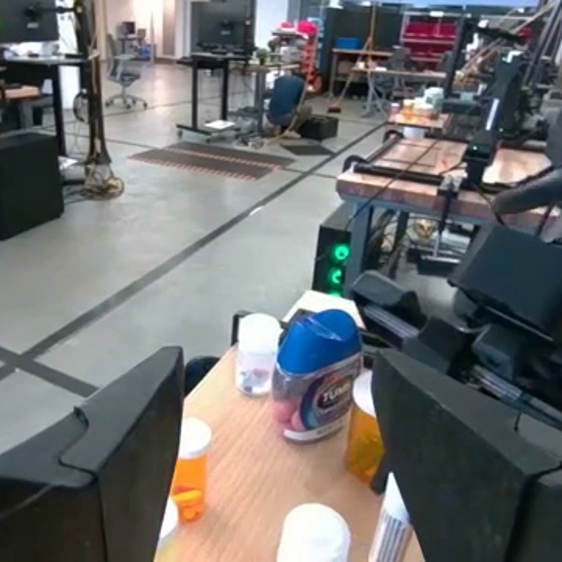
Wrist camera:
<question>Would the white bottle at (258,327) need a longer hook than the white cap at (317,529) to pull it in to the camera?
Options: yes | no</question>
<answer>yes</answer>
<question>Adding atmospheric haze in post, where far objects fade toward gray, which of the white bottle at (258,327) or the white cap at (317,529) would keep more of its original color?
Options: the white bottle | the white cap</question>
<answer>the white cap</answer>
